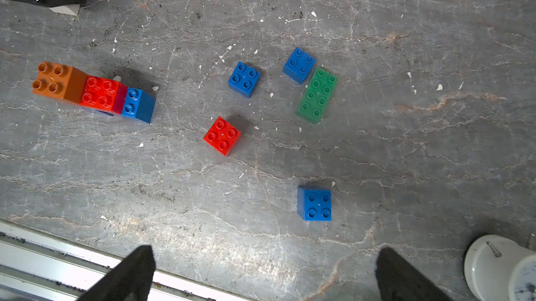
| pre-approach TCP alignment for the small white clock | Right: 27.5 cm, down: 16.7 cm |
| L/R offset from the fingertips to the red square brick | Left: 5.5 cm |
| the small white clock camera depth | 25.1 cm |
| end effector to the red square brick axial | 16.9 cm |
